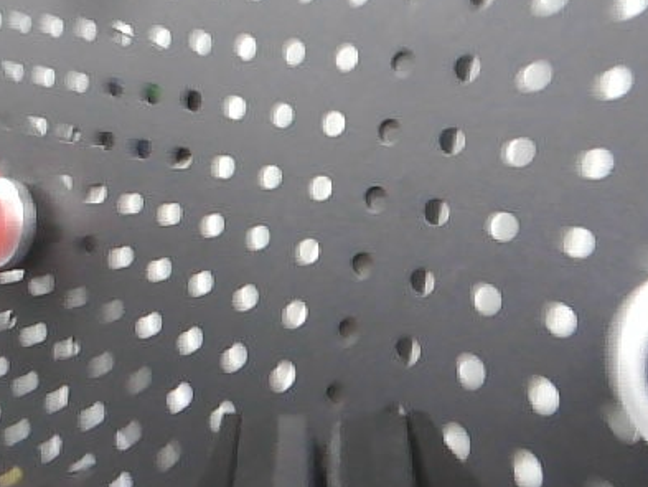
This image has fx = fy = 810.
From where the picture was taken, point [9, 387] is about 26.9cm away.
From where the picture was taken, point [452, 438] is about 18.3cm away.
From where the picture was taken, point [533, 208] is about 17.7cm away.
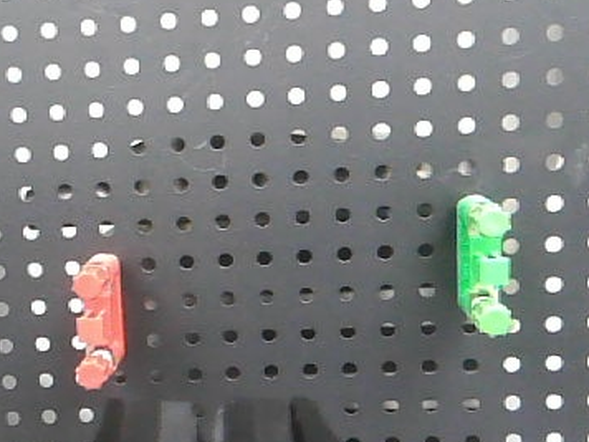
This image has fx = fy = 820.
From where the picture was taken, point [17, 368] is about 33.7cm away.
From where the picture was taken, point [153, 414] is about 10.3cm away.
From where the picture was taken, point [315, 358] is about 34.0cm away.
